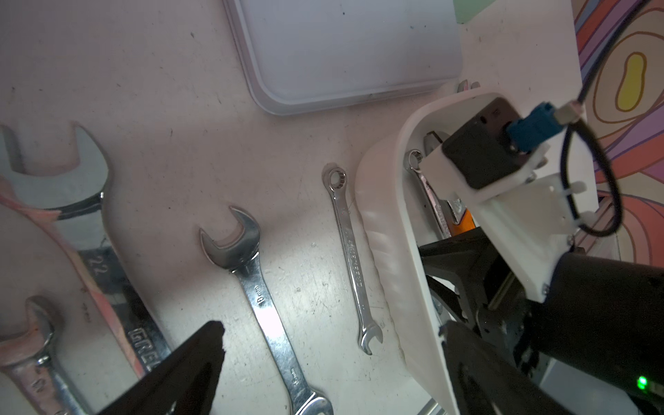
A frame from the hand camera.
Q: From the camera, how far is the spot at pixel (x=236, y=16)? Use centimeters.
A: 13.7 cm
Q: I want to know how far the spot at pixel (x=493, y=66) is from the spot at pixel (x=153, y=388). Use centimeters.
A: 40.0 cm
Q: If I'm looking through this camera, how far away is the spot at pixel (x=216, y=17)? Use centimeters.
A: 14.8 cm
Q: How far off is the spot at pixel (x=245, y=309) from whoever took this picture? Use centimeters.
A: 15.5 cm
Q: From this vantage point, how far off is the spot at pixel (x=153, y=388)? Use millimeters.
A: 63 mm
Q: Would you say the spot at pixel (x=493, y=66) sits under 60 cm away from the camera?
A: Yes
